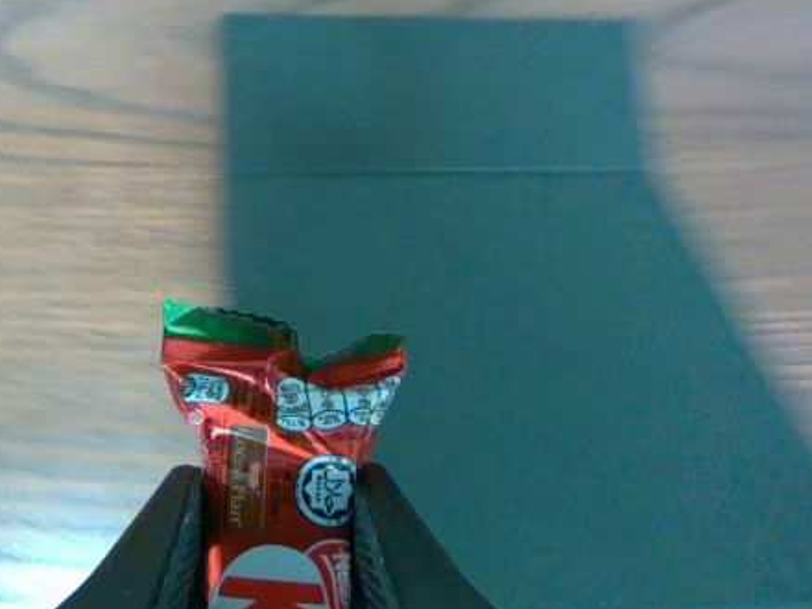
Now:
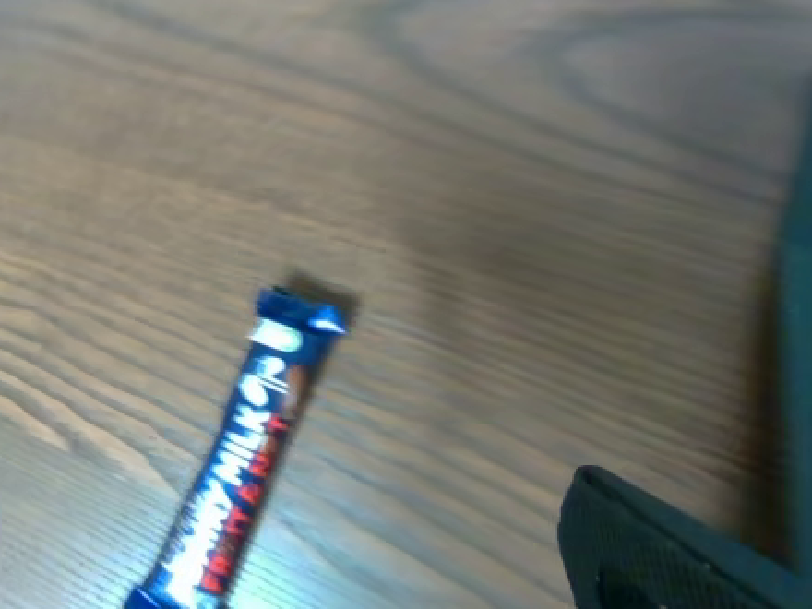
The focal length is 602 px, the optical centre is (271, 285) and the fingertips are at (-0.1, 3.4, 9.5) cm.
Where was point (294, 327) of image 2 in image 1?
out of view
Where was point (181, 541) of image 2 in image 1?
out of view
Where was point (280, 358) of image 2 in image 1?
out of view
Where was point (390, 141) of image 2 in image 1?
out of view
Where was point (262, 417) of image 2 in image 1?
out of view
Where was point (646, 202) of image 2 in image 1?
[119, 175]
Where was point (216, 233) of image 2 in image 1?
out of view
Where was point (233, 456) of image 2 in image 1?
out of view
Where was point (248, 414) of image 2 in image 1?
out of view
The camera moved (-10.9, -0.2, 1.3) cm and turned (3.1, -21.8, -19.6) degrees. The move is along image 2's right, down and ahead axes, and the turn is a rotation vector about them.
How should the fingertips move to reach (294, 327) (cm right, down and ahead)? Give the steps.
Match in image 1: out of view, so can't triangulate
Depth ≈ 25.0 cm
Right of the camera = (x - centre x) * depth / focal length = (294 - 271) * 25.0 / 602 = 1.0 cm
Down from the camera = (y - centre y) * depth / focal length = (327 - 285) * 25.0 / 602 = 1.7 cm
From the fingertips = (right, down, depth) - fingertips = (1.0, 1.7, 25.0) - (-0.1, 3.4, 9.5) = (1.1, -1.7, 15.5) cm
Is that point where the fingertips would close? no
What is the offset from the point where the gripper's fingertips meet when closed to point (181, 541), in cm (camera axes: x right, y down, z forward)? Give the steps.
Match in image 1: out of view, so can't triangulate
Depth ≈ 24.1 cm
Right of the camera = (x - centre x) * depth / focal length = (181 - 271) * 24.1 / 602 = -3.6 cm
Down from the camera = (y - centre y) * depth / focal length = (541 - 285) * 24.1 / 602 = 10.2 cm
From the fingertips = (right, down, depth) - fingertips = (-3.6, 10.2, 24.1) - (-0.1, 3.4, 9.5) = (-3.5, 6.8, 14.6) cm
Is that point where the fingertips would close? no
